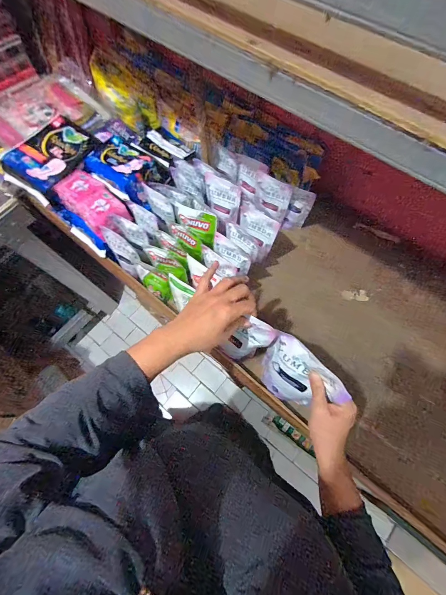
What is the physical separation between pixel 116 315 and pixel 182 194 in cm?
105.4

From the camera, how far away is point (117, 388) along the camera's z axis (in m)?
0.33

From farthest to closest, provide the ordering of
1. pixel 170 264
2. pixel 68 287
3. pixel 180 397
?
pixel 180 397
pixel 68 287
pixel 170 264

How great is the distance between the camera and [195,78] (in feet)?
2.01

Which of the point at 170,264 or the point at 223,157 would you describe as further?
the point at 223,157

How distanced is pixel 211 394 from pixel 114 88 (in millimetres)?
1187

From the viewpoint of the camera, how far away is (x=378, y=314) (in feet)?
1.96

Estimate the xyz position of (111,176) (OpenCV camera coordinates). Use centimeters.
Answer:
(-23.3, -25.4, 57.6)

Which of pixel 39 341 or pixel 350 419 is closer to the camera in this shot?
pixel 350 419

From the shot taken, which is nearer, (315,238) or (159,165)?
(159,165)

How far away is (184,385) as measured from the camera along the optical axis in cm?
133.5

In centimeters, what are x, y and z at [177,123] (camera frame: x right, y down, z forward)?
(-11.0, -42.1, 66.5)

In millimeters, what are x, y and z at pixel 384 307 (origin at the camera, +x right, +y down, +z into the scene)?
(352, 22, 598)

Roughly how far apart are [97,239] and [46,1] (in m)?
0.68

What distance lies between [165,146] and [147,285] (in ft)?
1.13

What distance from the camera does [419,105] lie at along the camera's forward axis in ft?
0.83

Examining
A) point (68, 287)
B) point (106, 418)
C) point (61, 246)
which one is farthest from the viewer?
point (68, 287)

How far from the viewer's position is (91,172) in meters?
0.60

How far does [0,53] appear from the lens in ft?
2.32

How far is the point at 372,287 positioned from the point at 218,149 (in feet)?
1.60

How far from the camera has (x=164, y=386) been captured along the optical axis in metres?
1.32

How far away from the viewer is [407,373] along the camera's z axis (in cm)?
56.8

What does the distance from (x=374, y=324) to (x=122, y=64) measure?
2.904 feet
